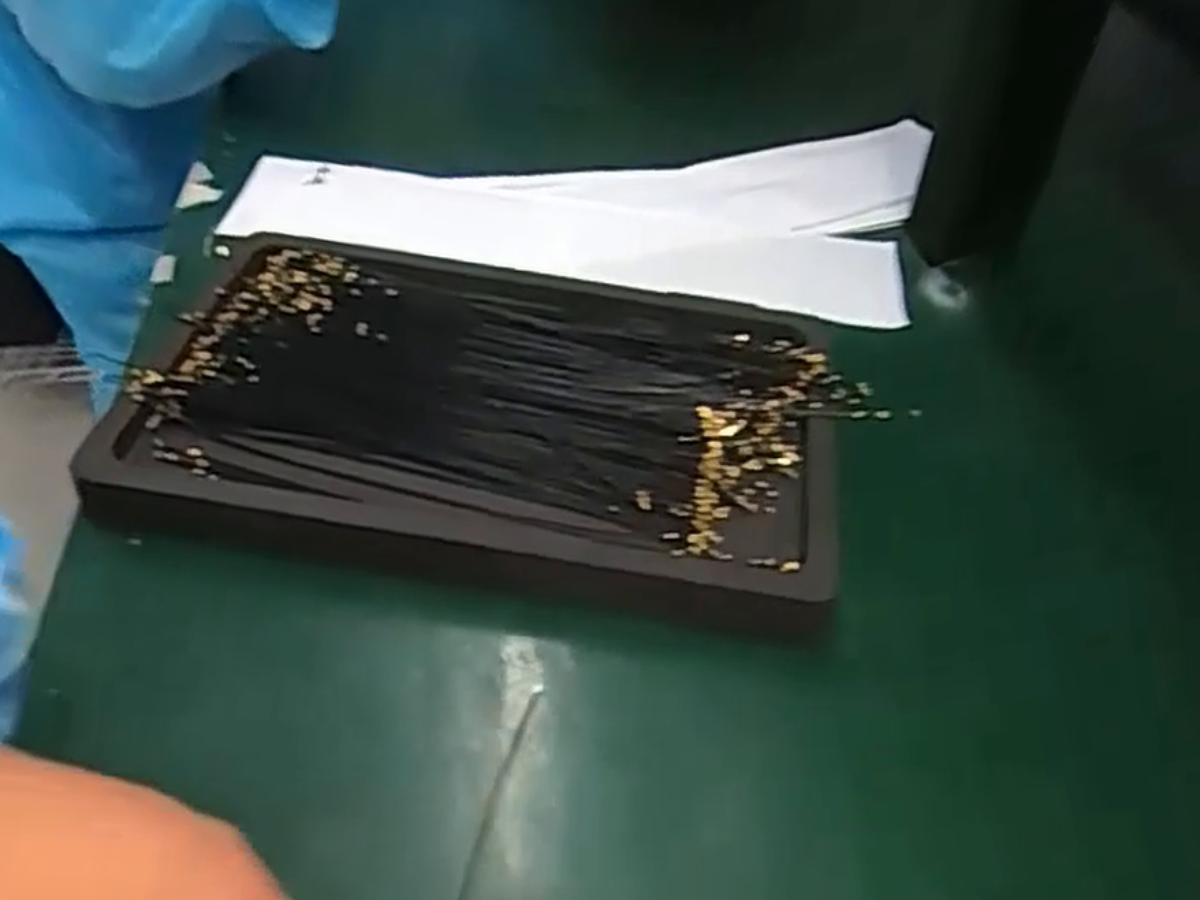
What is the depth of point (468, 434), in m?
0.371
